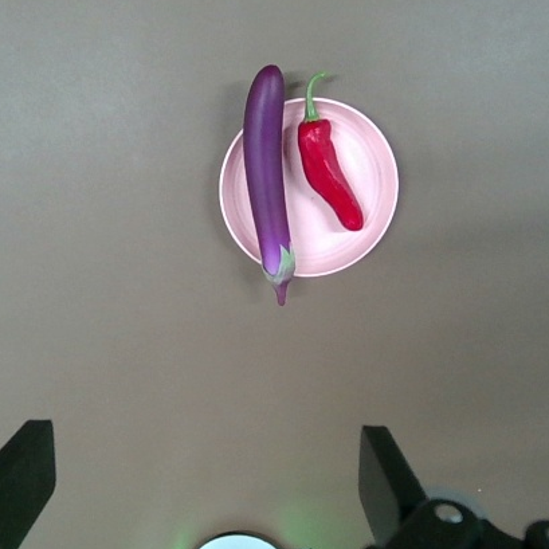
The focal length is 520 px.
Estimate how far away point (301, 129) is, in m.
0.555
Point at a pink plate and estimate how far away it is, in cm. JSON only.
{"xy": [369, 167], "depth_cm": 58.5}
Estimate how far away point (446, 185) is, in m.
0.601
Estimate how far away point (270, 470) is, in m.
0.696
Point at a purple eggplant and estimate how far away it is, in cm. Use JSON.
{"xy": [266, 167], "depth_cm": 53.7}
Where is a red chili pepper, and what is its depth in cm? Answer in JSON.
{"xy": [329, 176], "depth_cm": 56.3}
